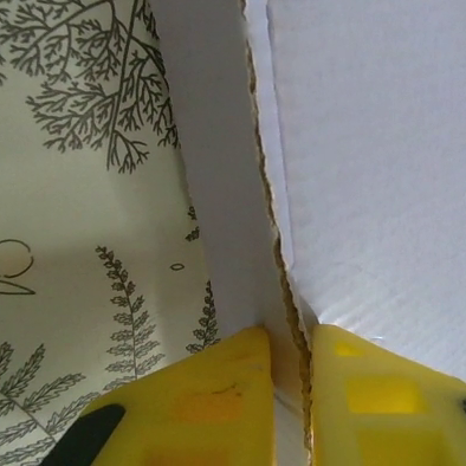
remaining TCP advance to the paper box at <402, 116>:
2.9 cm
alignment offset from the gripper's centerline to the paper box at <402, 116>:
2.4 cm to the right; 4.0 cm up
